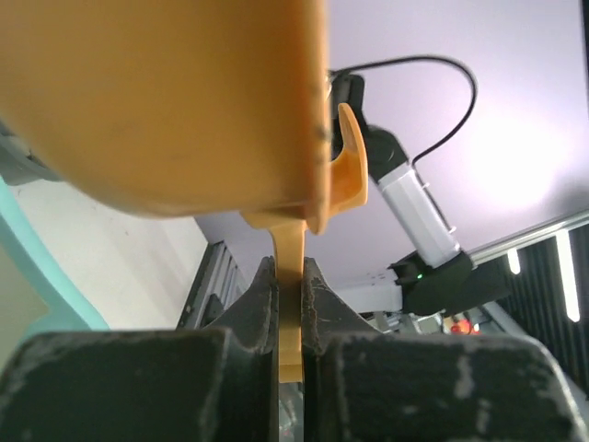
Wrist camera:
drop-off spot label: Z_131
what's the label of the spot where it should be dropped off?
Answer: the drop-off spot is labelled Z_131.
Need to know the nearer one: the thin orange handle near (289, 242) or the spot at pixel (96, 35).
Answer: The spot at pixel (96, 35)
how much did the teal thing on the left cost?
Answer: can't tell from a photo
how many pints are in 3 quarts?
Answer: 6 pints
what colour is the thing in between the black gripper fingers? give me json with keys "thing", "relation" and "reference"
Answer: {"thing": "orange strip or handle", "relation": "in between", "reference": "black gripper fingers"}
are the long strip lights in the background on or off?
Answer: they're on
